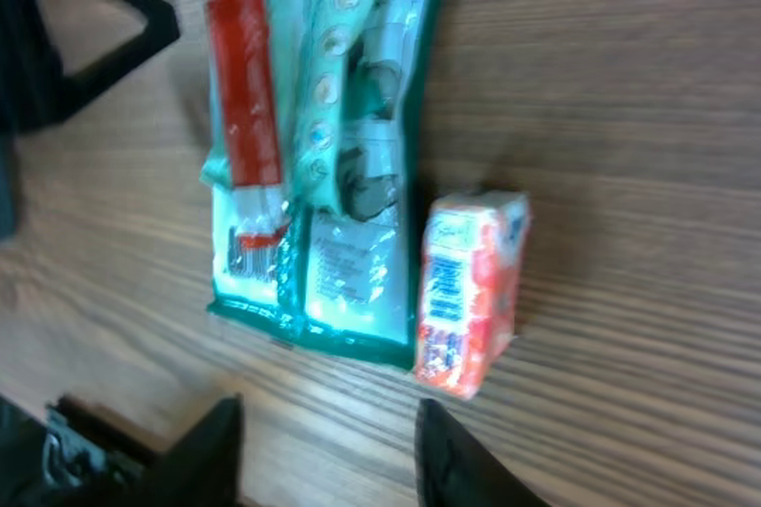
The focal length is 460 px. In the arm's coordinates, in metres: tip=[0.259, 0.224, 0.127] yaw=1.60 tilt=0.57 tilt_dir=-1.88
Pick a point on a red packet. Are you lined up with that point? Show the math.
Red packet: at (477, 230)
Where the gripper would land: (452, 301)
Gap right in the image ≈ 0.007 m
Gap up in the image ≈ 0.027 m
Image right, in the arm's axes = (cos(yaw), sin(yaw)) = (cos(1.60), sin(1.60)) = (-0.029, 1.000)
Image up, in the arm's axes = (-sin(yaw), cos(yaw)) = (-1.000, -0.029)
Move = gap right × image right + gap up × image up = 0.007 × (-0.029, 1.000) + 0.027 × (-1.000, -0.029) = (-0.027, 0.006) m
Target = tip + move = (0.259, 0.224) + (-0.027, 0.006) = (0.232, 0.230) m
Length of the move = √((-0.027)² + 0.006²) = 0.028 m
Lined up (within 0.02 m)? 0.028 ≥ 0.02, so no
